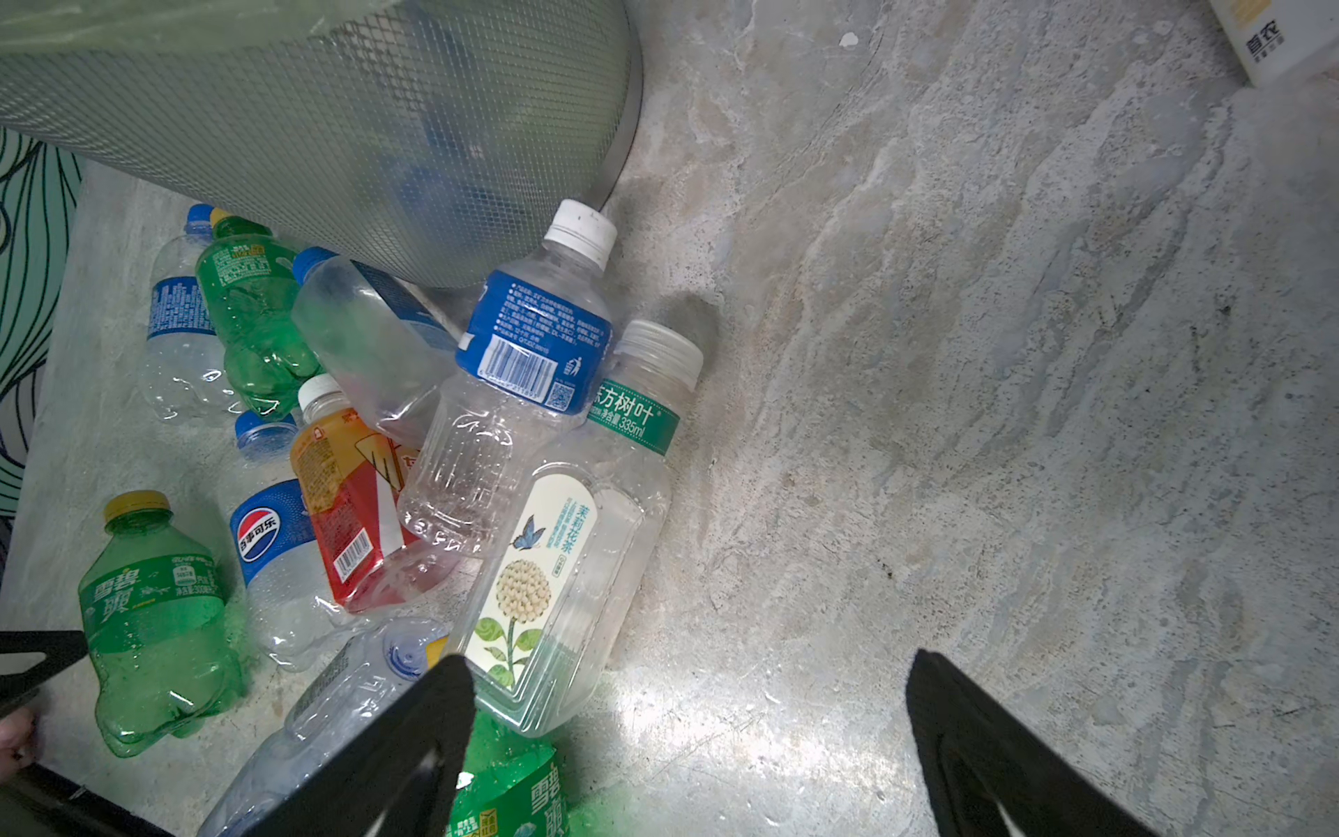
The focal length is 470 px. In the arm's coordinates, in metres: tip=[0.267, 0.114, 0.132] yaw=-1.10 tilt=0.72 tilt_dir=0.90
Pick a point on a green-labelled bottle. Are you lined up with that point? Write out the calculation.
Green-labelled bottle: pixel (150, 591)
Where the gripper would land if it went straight down: (780, 579)
Offset right in the image ~ -0.354 m
Offset up in the image ~ -0.013 m
Image right, in the arm's axes = (cos(yaw), sin(yaw)) = (cos(-1.10), sin(-1.10)) = (0.454, -0.891)
Image up, in the arm's axes = (-sin(yaw), cos(yaw)) = (0.891, 0.454)
Move = offset right * image right + offset up * image up = -0.354 * (0.454, -0.891) + (-0.013) * (0.891, 0.454) = (-0.172, 0.310) m
Goal = tip + move = (0.267, 0.114) + (-0.172, 0.310) = (0.095, 0.424) m
Length of the move = sqrt((-0.172)**2 + 0.310**2) = 0.355 m
Lined up (within 0.02 m)? 0.355 >= 0.02, so no
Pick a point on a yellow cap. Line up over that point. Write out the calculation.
Yellow cap: pixel (132, 501)
Where the gripper would land if it went straight down: (780, 579)
Offset right in the image ~ -0.383 m
Offset up in the image ~ 0.036 m
Image right, in the arm's axes = (cos(yaw), sin(yaw)) = (cos(-1.10), sin(-1.10)) = (0.454, -0.891)
Image up, in the arm's axes = (-sin(yaw), cos(yaw)) = (0.891, 0.454)
Move = offset right * image right + offset up * image up = -0.383 * (0.454, -0.891) + 0.036 * (0.891, 0.454) = (-0.142, 0.358) m
Goal = tip + move = (0.267, 0.114) + (-0.142, 0.358) = (0.125, 0.472) m
Length of the move = sqrt((-0.142)**2 + 0.358**2) = 0.385 m
Lined up to begin with (within 0.02 m)? 0.385 >= 0.02, so no
